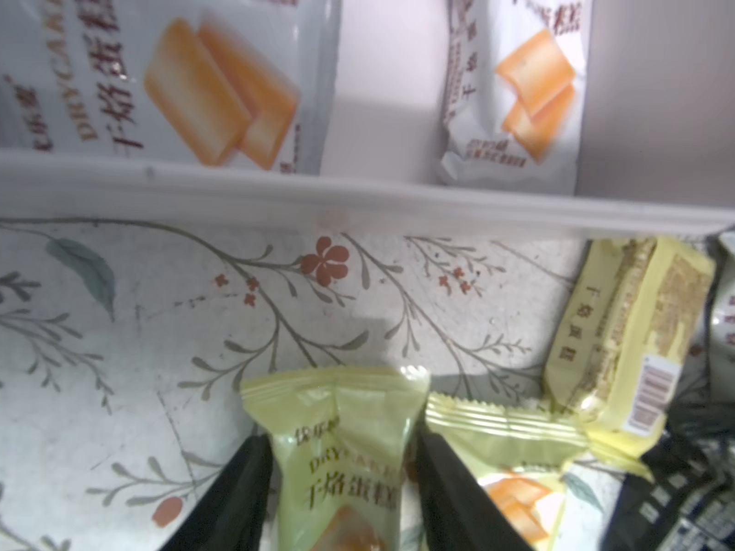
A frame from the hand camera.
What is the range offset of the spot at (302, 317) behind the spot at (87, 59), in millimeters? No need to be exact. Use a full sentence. Depth-wise, the spot at (302, 317) exceeds the spot at (87, 59) by 42 mm.
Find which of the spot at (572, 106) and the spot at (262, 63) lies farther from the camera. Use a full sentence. As for the spot at (572, 106) and the spot at (262, 63), the farther away is the spot at (572, 106).
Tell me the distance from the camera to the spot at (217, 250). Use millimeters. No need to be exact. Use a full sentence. The camera is separated from the spot at (217, 250) by 91 mm.
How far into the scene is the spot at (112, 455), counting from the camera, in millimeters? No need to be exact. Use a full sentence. The spot at (112, 455) sits 88 mm from the camera.
